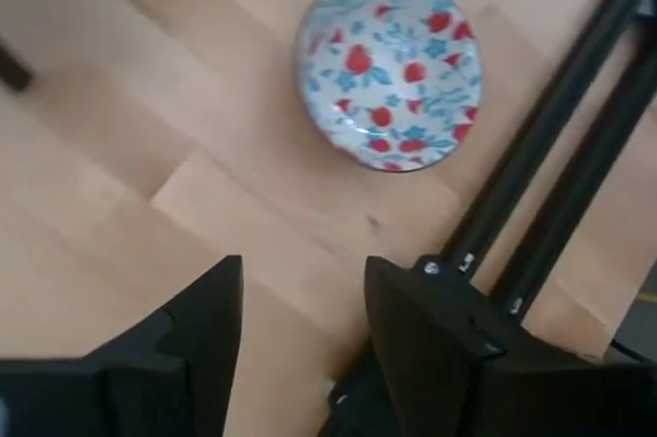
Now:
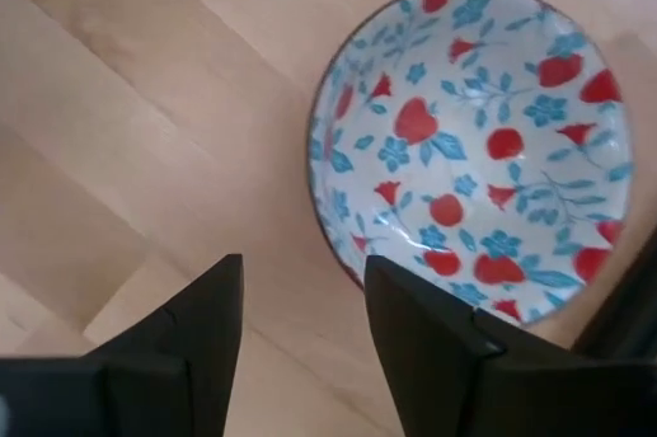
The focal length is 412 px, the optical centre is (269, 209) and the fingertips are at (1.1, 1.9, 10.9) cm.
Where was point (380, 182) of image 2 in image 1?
[339, 98]
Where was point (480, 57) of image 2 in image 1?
[395, 16]
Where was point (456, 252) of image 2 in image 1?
[388, 140]
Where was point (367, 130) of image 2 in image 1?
[329, 65]
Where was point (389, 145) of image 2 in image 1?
[343, 75]
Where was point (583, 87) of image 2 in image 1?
[454, 30]
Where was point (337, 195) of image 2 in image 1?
[313, 103]
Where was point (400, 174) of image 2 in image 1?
[351, 94]
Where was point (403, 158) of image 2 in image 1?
[352, 83]
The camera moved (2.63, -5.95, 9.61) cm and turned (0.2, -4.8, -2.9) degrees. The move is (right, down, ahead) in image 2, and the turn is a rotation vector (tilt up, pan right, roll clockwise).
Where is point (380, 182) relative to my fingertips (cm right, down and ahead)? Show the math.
Same point in image 1: (339, 98)
Lens distortion: small
With the camera's turn undone = (339, 98) rotated by (-0.2, 4.8, 2.9) degrees = (381, 102)
Parallax in y = 102 - 182 = -80 px
Pixels from centre = 102 - 209 = -107 px
Depth = (focal length * move down - pixels from centre * move ahead) / parallax = (412 * (-5.95) - (-107) * 9.61) / (-80) = (-2451.4 - (-1028.27)) / (-80) = -1423.13 / (-80) = 17.8 cm
Right of the camera = (x - centre x) * depth / focal length = (380 - 269) * 17.8 / 412 = 4.8 cm
Down from the camera = (y - centre y) * depth / focal length = (182 - 209) * 17.8 / 412 = -1.2 cm
Offset = (right, down, depth) - fingertips = (4.8, -1.2, 17.8) - (1.1, 1.9, 10.9) = (3.7, -3.1, 6.9) cm
Between the fingers? no
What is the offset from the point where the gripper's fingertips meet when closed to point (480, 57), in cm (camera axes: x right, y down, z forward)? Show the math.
Same point in image 1: (395, 16)
Lens distortion: small
With the camera's turn undone = (395, 16) rotated by (-0.2, 4.8, 2.9) degrees = (444, 20)
Parallax in y = 20 - 57 = -37 px
Pixels from centre = 20 - 209 = -189 px
Depth = (focal length * move down - pixels from centre * move ahead) / parallax = (412 * (-5.95) - (-189) * 9.61) / (-37) = (-2451.4 - (-1816.29)) / (-37) = -635.11 / (-37) = 17.2 cm
Right of the camera = (x - centre x) * depth / focal length = (480 - 269) * 17.2 / 412 = 8.8 cm
Down from the camera = (y - centre y) * depth / focal length = (57 - 209) * 17.2 / 412 = -6.3 cm
Offset = (right, down, depth) - fingertips = (8.8, -6.3, 17.2) - (1.1, 1.9, 10.9) = (7.7, -8.2, 6.3) cm
Between the fingers? no
